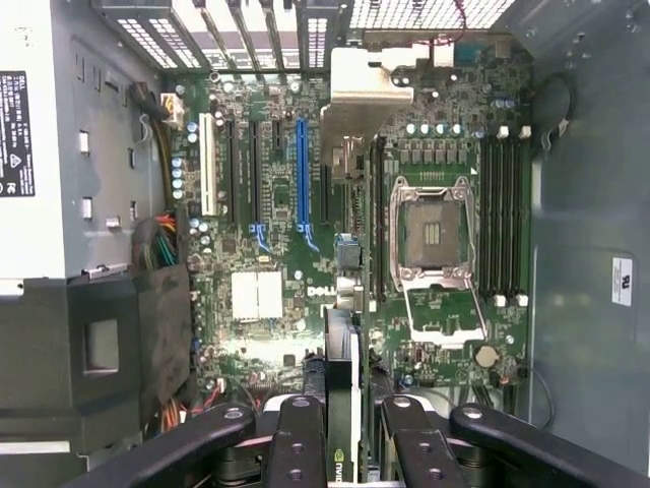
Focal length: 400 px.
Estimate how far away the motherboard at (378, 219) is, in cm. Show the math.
Actual size ≈ 30.3 cm
Edge pixels: (189, 227), (528, 214)
Size in the image = √((528 - 189)² + (227 - 214)²) = 339 px
Depth = focal length × actual size / size in the image = 400 × 30.3 / 339 = 35.8 cm
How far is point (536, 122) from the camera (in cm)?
34.7
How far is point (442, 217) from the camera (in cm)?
35.9
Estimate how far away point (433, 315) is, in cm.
36.7
